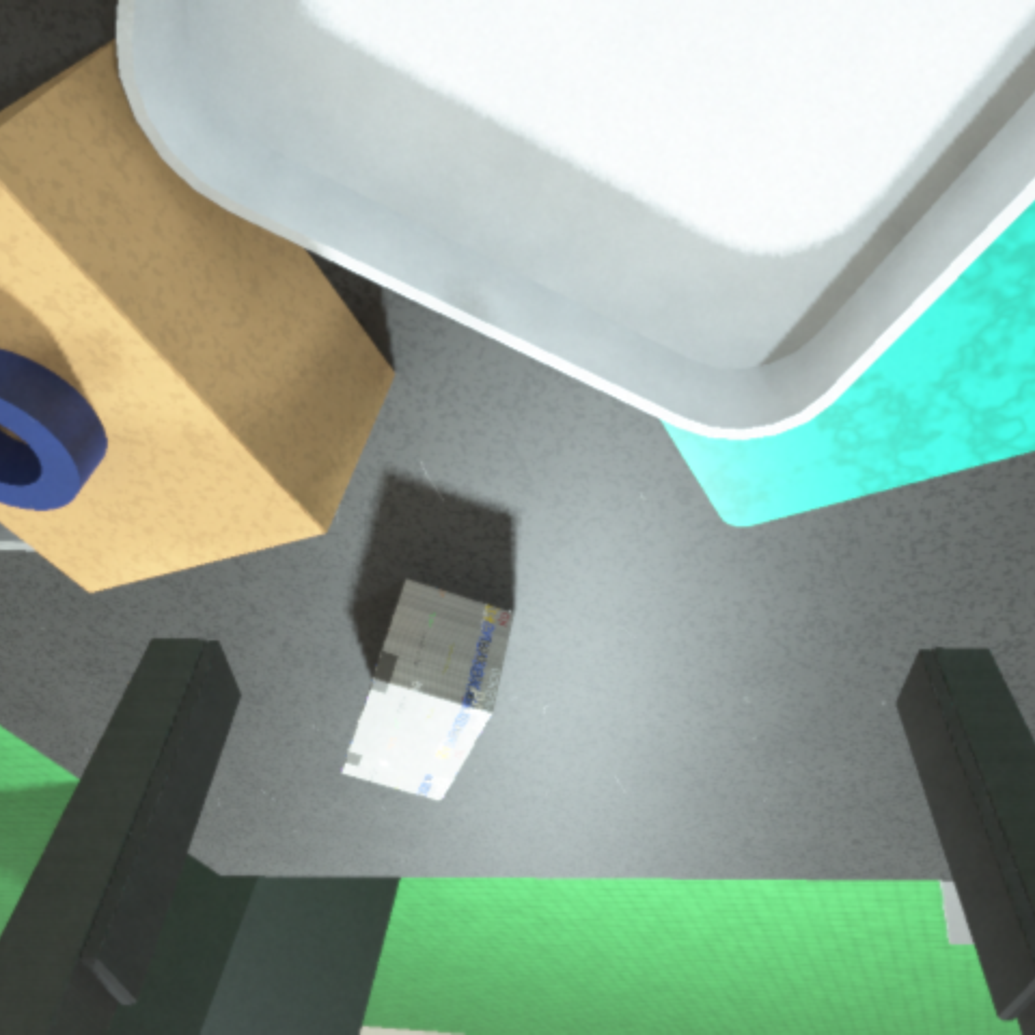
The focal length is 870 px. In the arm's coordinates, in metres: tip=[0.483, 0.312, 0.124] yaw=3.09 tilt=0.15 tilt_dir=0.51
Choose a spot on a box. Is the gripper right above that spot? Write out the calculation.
Box: pixel (111, 309)
Spot straight below the gripper: (659, 87)
Error right in the picture ≈ -0.153 m
Error up in the picture ≈ -0.036 m
Picture right, in the arm's axes = (cos(yaw), sin(yaw)) = (cos(3.09), sin(3.09)) = (-0.999, 0.052)
Picture up, in the arm's axes = (-sin(yaw), cos(yaw)) = (-0.052, -0.999)
Move = error right * picture right + error up * picture up = -0.153 * (-0.999, 0.052) + (-0.036) * (-0.052, -0.999) = (0.155, 0.028) m
New position = tip + move = (0.483, 0.312) + (0.155, 0.028) = (0.638, 0.340) m
Length of the move = sqrt(0.155^2 + 0.028^2) = 0.158 m
Lined up (within 0.02 m)? 0.158 >= 0.02, so no
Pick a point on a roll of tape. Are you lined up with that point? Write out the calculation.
Roll of tape: pixel (18, 406)
Spot straight below the gripper: (659, 87)
Error right in the picture ≈ -0.185 m
Error up in the picture ≈ -0.062 m
Picture right, in the arm's axes = (cos(yaw), sin(yaw)) = (cos(3.09), sin(3.09)) = (-0.999, 0.052)
Picture up, in the arm's axes = (-sin(yaw), cos(yaw)) = (-0.052, -0.999)
Move = error right * picture right + error up * picture up = -0.185 * (-0.999, 0.052) + (-0.062) * (-0.052, -0.999) = (0.188, 0.052) m
New position = tip + move = (0.483, 0.312) + (0.188, 0.052) = (0.671, 0.364) m
Length of the move = sqrt(0.188^2 + 0.052^2) = 0.195 m
Lined up (within 0.02 m)? 0.195 >= 0.02, so no
